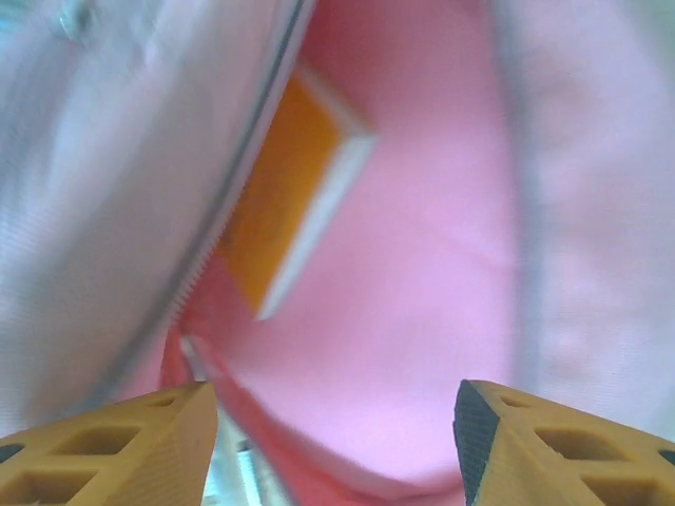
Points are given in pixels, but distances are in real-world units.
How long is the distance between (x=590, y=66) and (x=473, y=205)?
0.068 metres

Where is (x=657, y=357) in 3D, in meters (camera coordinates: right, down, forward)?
(0.112, 0.038, 0.144)

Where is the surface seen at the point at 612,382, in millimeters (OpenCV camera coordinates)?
(104, 50, 155)

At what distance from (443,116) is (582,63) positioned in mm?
59

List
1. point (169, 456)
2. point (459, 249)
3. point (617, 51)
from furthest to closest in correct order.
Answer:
point (459, 249), point (617, 51), point (169, 456)

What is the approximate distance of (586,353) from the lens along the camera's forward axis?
0.528 feet

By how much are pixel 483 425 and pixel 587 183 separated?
11.6 cm

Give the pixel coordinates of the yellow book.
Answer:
(286, 201)

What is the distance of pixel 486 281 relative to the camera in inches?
7.37

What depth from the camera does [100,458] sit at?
61mm

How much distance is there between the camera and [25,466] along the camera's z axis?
2.31 inches

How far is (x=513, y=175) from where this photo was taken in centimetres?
17.3

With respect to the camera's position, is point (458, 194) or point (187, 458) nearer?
point (187, 458)

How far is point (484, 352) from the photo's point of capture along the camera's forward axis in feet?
0.631

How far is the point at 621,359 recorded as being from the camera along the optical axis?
0.499 feet

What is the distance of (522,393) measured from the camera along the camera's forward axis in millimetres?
84

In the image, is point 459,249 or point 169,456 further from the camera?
point 459,249

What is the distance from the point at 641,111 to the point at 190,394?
163mm
